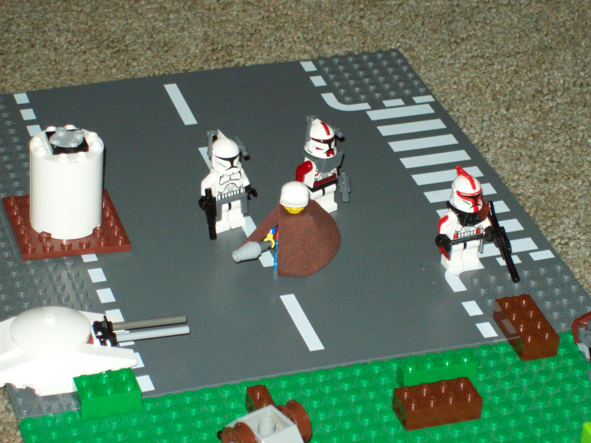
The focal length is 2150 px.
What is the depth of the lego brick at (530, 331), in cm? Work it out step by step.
Opposite edges: (505, 297), (546, 357)
Actual span ≈ 3.1 cm
Span in the image = √((546 - 505)² + (357 - 297)²) = 73 px
Depth = focal length · actual span / span in the image = 2150 · 3.1 / 73 = 91.3 cm
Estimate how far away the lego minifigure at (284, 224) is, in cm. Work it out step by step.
Opposite edges: (299, 181), (237, 262)
Actual span ≈ 4.4 cm
Span in the image = √((299 - 237)² + (262 - 181)²) = 102 px
Depth = focal length · actual span / span in the image = 2150 · 4.4 / 102 = 92.7 cm
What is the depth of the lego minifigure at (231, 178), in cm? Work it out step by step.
Opposite edges: (222, 132), (210, 238)
Actual span ≈ 4.8 cm
Span in the image = √((222 - 210)² + (238 - 132)²) = 107 px
Depth = focal length · actual span / span in the image = 2150 · 4.8 / 107 = 96.4 cm
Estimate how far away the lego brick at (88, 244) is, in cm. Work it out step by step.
Opposite edges: (12, 230), (120, 220)
Actual span ≈ 4.8 cm
Span in the image = √((120 - 12)² + (230 - 220)²) = 108 px
Depth = focal length · actual span / span in the image = 2150 · 4.8 / 108 = 95.6 cm
